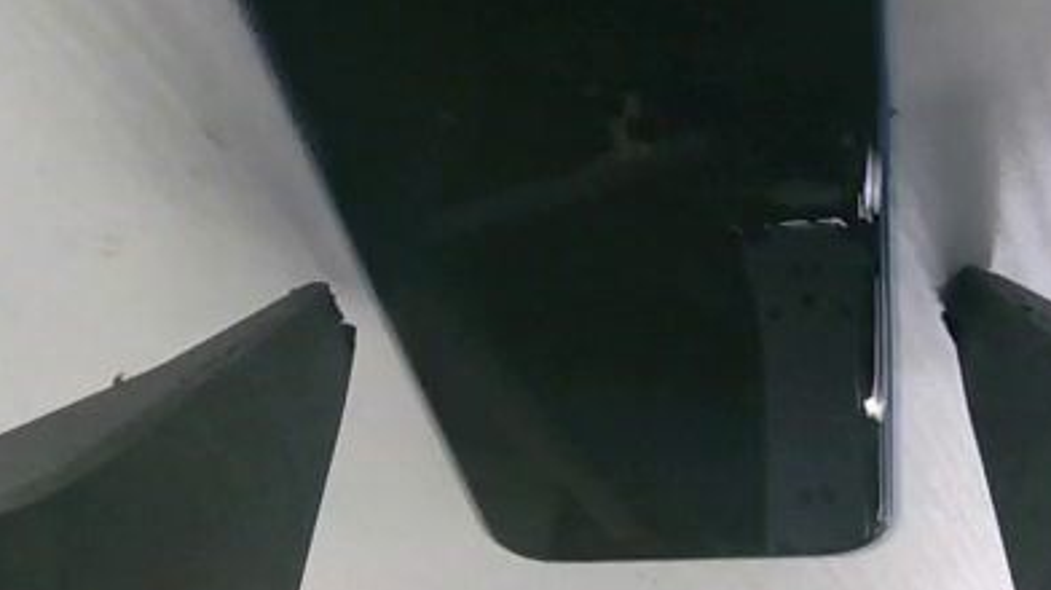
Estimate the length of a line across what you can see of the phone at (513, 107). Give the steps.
True span ≈ 7.4 cm
Endpoints: (297, 116), (886, 93)
Span in the image = √((886 − 297)² + (116 − 93)²) = 589 px
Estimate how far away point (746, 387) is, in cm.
16.0
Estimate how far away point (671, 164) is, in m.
0.135
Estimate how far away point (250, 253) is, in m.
0.160
